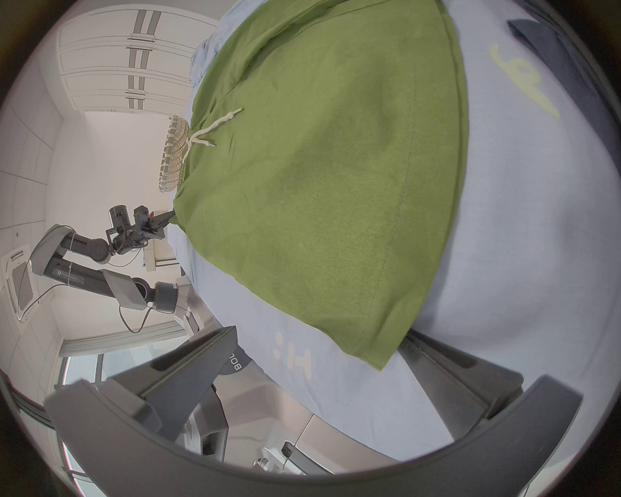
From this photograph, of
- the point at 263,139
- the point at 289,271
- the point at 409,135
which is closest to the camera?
the point at 409,135

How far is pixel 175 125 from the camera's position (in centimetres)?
33.1

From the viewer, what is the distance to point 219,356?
0.069 metres

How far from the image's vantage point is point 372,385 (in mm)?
83

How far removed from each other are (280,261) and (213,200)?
0.482 ft

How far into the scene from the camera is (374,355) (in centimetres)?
7.8

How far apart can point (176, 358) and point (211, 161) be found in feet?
0.920

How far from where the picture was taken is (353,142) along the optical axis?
7.9 centimetres

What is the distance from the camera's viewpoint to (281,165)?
0.383ft

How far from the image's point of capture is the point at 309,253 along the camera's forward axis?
4.02 inches

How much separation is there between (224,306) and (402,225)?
0.241 m

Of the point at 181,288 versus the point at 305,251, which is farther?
the point at 181,288

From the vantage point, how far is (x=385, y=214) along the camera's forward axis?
7.3 centimetres

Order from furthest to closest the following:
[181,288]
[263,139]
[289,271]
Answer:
1. [181,288]
2. [263,139]
3. [289,271]

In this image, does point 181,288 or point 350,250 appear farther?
point 181,288

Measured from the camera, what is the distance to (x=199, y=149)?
0.843ft

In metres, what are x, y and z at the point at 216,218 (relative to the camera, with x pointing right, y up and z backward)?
(-0.115, 0.037, -0.187)

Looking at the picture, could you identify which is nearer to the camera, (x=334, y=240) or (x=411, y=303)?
(x=411, y=303)

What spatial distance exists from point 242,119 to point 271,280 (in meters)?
0.194

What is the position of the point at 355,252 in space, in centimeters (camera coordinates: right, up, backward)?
(2.3, -0.2, -8.4)

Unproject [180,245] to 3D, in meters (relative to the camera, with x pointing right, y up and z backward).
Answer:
(-0.428, 0.011, -0.469)

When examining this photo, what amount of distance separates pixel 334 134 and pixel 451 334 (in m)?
0.119

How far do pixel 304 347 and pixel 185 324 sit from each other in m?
0.436
